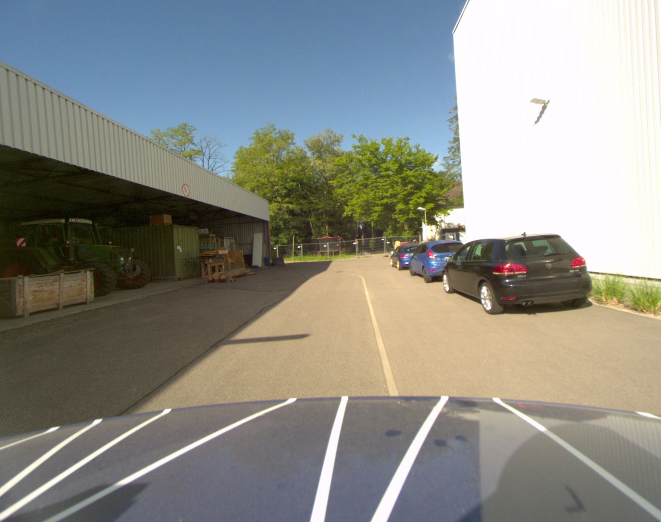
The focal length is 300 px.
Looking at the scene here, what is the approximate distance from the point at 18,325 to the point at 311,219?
140 feet

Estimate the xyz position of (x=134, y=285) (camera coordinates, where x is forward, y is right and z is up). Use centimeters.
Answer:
(1268, -799, -100)

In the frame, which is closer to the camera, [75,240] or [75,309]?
[75,309]

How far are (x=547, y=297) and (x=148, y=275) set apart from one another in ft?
45.7

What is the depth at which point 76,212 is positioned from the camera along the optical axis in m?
19.0

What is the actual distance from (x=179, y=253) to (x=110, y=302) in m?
5.65

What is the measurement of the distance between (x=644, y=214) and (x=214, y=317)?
34.9 ft

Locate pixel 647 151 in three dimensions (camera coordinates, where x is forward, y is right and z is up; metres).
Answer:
(6.44, 7.46, 2.56)

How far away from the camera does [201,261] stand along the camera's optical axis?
16280 millimetres

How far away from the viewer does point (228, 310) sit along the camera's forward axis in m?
8.09

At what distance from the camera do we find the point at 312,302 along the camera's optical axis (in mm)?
8887

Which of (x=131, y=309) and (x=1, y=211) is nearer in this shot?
(x=131, y=309)

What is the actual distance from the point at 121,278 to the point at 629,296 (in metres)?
14.6

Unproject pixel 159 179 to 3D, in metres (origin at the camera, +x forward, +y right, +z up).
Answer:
(11.40, -6.42, 3.11)

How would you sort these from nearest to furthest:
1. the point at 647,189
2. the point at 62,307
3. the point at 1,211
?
1. the point at 647,189
2. the point at 62,307
3. the point at 1,211

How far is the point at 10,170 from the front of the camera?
11.1 meters

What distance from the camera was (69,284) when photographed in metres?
8.73

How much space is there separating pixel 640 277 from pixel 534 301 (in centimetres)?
477

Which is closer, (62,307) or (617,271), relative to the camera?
(617,271)

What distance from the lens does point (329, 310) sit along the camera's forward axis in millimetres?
7694

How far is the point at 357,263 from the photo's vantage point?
2388cm

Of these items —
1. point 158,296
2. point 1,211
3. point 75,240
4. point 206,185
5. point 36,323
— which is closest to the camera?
point 36,323

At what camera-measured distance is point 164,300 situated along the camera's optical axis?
10.4 meters
